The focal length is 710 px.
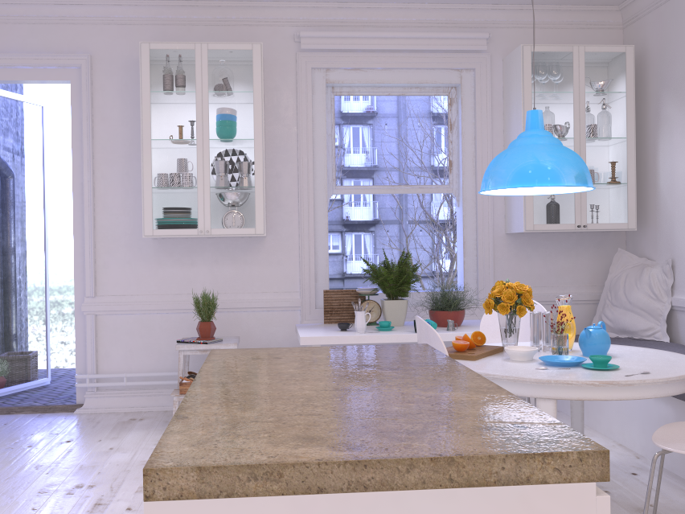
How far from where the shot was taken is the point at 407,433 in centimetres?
113

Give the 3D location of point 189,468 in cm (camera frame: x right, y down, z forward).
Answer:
(-21, 29, 96)

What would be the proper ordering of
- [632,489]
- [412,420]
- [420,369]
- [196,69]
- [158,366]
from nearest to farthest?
[412,420]
[420,369]
[632,489]
[196,69]
[158,366]

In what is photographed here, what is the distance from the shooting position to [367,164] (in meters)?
5.44

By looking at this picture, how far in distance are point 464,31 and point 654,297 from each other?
2348 millimetres

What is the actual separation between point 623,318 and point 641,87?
170cm

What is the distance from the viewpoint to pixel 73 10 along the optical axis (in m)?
5.04

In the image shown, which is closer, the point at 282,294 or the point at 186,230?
the point at 186,230

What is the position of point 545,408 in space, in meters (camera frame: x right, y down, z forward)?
(0.78, 0.58, 2.76)

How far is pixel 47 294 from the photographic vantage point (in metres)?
6.02

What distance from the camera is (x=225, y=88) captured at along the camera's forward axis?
4782 millimetres

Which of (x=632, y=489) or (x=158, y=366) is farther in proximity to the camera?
(x=158, y=366)

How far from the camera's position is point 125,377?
5052 millimetres

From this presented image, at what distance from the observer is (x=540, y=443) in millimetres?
1062

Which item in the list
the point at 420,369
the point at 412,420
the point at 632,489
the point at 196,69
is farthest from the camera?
the point at 196,69

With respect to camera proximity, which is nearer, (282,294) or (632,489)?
(632,489)

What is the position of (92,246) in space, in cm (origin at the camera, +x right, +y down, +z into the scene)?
(-178, -7, 504)

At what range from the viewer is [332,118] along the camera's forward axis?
540 centimetres

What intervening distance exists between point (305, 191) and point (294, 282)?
0.67 meters

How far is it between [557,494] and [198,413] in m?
0.62

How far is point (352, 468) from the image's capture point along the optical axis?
0.99 metres

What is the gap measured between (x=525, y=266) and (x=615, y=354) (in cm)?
213

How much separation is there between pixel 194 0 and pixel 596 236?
11.3 feet
